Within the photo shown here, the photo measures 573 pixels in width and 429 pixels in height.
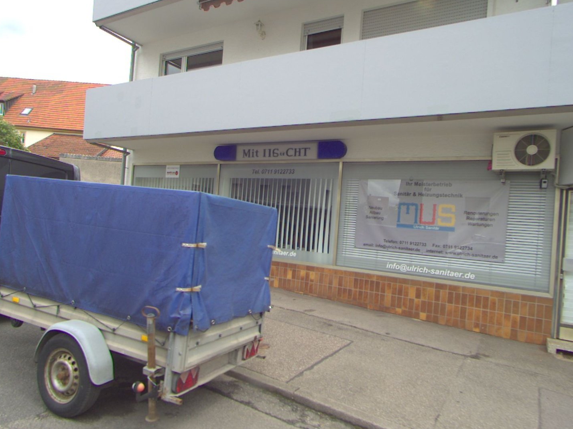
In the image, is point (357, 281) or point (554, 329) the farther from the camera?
point (357, 281)

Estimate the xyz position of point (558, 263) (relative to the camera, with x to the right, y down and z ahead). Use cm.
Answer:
(387, 67, 562)

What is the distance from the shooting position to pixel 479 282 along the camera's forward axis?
6173mm

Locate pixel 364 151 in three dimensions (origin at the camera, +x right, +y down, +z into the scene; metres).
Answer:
(1.42, -1.11, 7.24)

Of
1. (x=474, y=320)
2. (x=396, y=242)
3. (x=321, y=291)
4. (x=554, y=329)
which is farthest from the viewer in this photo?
(x=321, y=291)

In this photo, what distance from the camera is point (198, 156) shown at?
9351 mm

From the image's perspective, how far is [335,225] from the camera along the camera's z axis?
7474mm

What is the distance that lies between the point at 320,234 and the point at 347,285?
6.53 ft

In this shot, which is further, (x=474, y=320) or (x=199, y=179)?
(x=199, y=179)

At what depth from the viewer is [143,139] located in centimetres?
841

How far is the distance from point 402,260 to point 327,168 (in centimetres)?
218

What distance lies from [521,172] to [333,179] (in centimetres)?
307

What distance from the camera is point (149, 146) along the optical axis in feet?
31.7

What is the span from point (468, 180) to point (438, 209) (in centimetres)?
63

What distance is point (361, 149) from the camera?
23.9 ft

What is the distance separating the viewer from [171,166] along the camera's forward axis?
32.2 feet

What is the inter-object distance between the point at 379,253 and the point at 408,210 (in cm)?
88

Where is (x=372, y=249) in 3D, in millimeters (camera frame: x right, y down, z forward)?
(1543, 615, 7116)

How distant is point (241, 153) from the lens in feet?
27.9

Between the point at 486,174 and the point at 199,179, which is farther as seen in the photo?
the point at 199,179

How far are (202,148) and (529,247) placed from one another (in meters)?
6.84

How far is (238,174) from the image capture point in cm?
880

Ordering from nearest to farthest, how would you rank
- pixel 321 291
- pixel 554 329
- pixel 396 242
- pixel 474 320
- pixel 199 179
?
1. pixel 554 329
2. pixel 474 320
3. pixel 396 242
4. pixel 321 291
5. pixel 199 179
